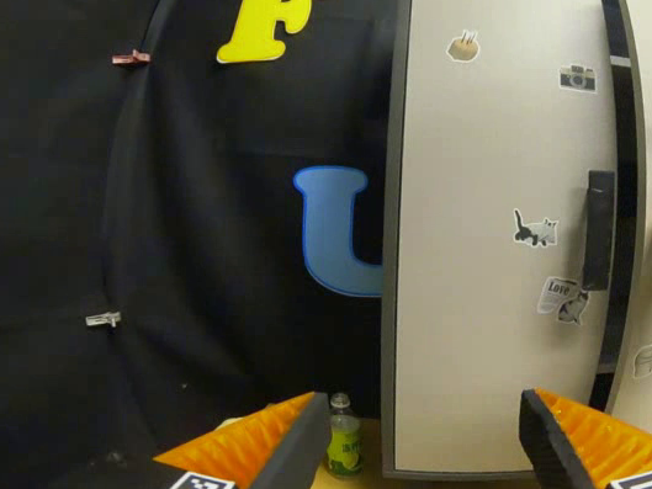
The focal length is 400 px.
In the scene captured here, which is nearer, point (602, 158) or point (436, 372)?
point (602, 158)

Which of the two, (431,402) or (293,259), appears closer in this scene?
(431,402)

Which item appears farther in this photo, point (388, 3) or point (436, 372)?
point (388, 3)

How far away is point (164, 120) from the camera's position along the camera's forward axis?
903 millimetres

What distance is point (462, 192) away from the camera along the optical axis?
1.353 feet

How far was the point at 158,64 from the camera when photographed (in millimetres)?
896

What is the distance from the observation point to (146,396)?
965mm

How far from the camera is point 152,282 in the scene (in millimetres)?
976

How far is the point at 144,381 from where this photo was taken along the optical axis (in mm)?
967

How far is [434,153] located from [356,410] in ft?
2.579

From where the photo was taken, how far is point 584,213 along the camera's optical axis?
0.372 metres

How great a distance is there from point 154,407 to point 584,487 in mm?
1180

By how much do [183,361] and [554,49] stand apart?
1131 millimetres

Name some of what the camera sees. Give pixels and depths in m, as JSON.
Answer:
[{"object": "door sticker", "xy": [562, 298], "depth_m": 0.393}]

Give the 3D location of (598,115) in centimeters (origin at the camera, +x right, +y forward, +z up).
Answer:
(30.8, 35.2, 16.9)

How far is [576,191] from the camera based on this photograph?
0.373m

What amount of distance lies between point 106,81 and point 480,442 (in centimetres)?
110.6

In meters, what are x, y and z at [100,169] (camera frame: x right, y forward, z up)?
(-0.560, 0.833, 0.185)
